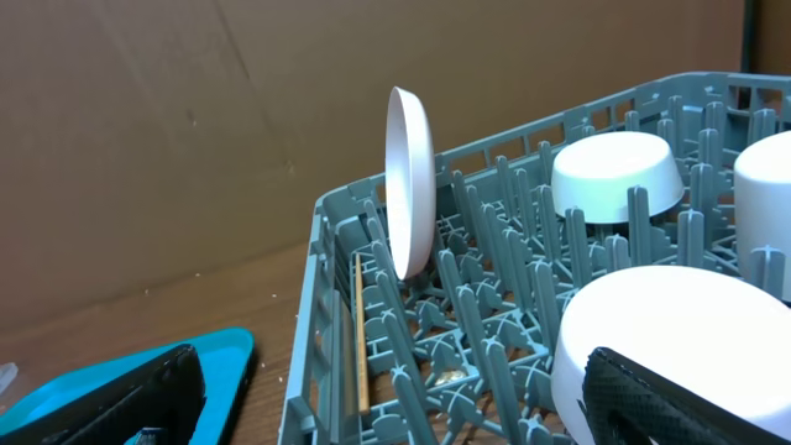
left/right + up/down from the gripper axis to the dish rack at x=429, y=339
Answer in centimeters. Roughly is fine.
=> To line the gripper up with the dish rack at x=429, y=339 in its own frame, it should move 3 centimeters to the right and 16 centimeters down.
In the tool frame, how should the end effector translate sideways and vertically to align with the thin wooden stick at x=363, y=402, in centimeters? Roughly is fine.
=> Shift 2 centimeters to the left and 17 centimeters down.
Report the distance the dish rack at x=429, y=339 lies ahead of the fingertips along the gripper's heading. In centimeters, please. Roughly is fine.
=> Estimated 19 centimeters.
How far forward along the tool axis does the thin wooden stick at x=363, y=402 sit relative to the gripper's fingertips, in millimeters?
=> Around 140 millimeters to go.
